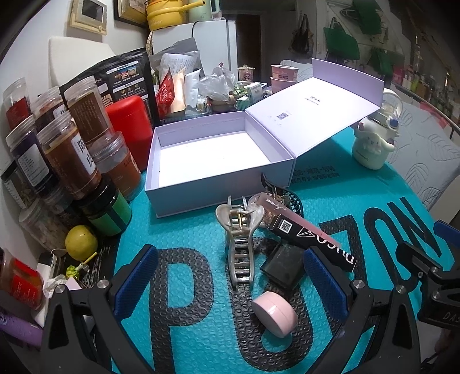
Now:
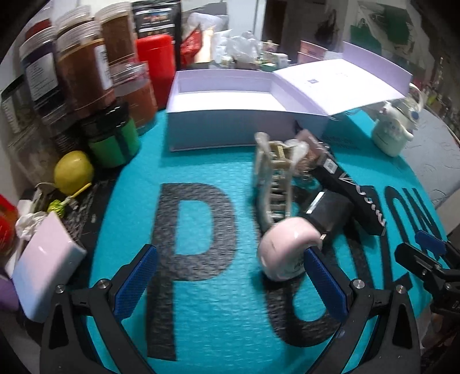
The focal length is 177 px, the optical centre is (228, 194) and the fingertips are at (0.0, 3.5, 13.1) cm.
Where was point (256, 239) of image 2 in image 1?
[228, 291]
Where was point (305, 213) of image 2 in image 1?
[264, 271]
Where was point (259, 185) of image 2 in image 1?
[228, 246]
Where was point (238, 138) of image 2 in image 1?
[213, 198]
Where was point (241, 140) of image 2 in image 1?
[215, 200]
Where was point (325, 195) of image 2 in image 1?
[284, 252]
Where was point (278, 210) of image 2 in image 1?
[244, 267]
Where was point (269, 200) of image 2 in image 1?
[234, 261]
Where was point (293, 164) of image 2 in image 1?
[252, 230]
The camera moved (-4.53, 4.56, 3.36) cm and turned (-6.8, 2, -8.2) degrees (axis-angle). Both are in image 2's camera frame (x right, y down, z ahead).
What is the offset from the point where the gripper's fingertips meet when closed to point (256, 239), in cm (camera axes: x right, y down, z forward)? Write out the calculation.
Same point in image 1: (228, 291)
Lens distortion: large, but it mostly cancels out here
Corrected for the turn = (228, 291) rotated by (6.8, -2, 8.2) degrees = (210, 264)
Disparity in x = 210 − 256 = -46 px
Pixels from centre = 210 − 228 = -18 px
Depth = (focal length × move right − pixels from centre × move ahead) / disparity = (177 × (-4.53) − (-18) × 3.36) / (-46) = (-801.81 − (-60.48)) / (-46) = -741.33 / (-46) = 16.1 cm
Right of the camera = (x − centre x) × depth / focal length = (256 − 228) × 16.1 / 177 = 2.5 cm
Down from the camera = (y − centre y) × depth / focal length = (239 − 194) × 16.1 / 177 = 4.1 cm
Offset = (right, down, depth) − fingertips = (2.5, 4.1, 16.1) − (0.0, 3.5, 13.1) = (2.5, 0.6, 3.0) cm
Would the fingertips close on that exact spot? no
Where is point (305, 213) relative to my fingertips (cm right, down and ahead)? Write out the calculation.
Same point in image 1: (264, 271)
Lens distortion: small
Corrected for the turn = (264, 271) rotated by (6.8, -2, 8.2) degrees = (247, 250)
Disparity in x = 247 − 305 = -58 px
Pixels from centre = 247 − 228 = 19 px
Depth = (focal length × move right − pixels from centre × move ahead) / disparity = (177 × (-4.53) − 19 × 3.36) / (-58) = (-801.81 − 63.84) / (-58) = -865.65 / (-58) = 14.9 cm
Right of the camera ≈ 6.9 cm
Down from the camera ≈ 1.8 cm
Offset = (right, down, depth) − fingertips = (6.9, 1.8, 14.9) − (0.0, 3.5, 13.1) = (6.9, -1.7, 1.8) cm
Would the fingertips close on that exact spot? no
